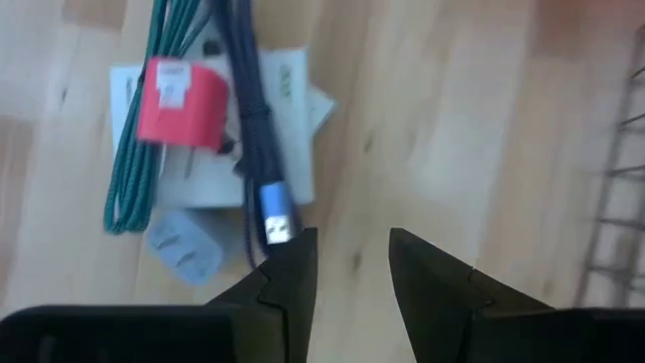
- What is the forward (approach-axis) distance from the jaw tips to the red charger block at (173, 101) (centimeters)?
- About 5.7 centimeters.
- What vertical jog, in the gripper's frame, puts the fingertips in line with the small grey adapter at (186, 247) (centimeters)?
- 3.8 centimeters down.
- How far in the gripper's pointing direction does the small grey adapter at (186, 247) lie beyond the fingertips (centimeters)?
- About 5.7 centimeters.
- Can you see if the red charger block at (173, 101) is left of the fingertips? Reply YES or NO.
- YES.
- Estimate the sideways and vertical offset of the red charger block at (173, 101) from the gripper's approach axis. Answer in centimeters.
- 8.0 centimeters left, 3.8 centimeters up.
